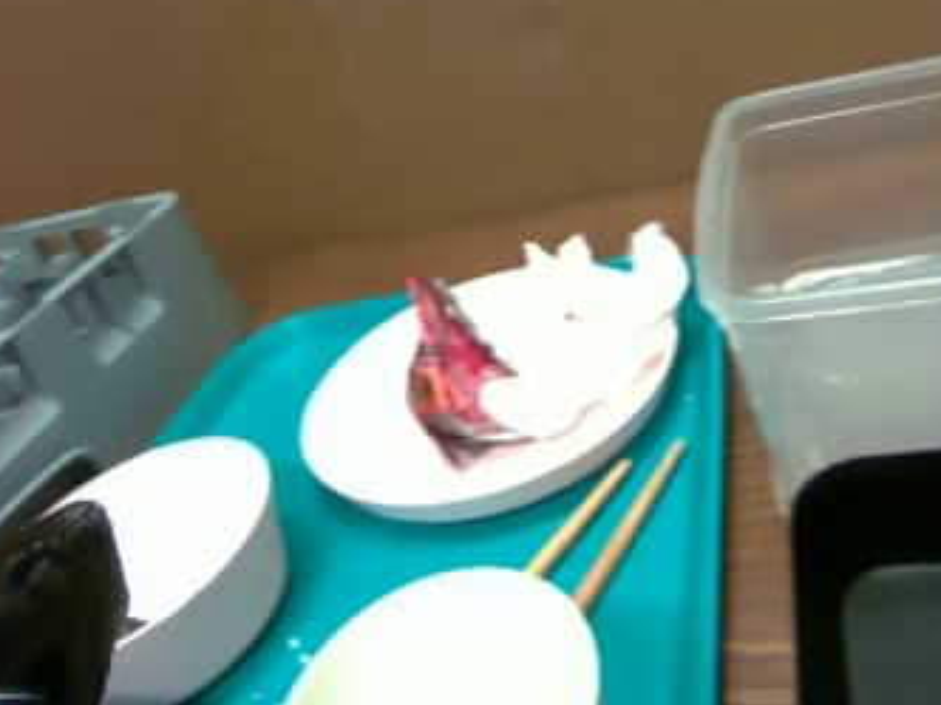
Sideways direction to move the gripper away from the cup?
right

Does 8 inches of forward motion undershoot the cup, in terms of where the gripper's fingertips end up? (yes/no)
no

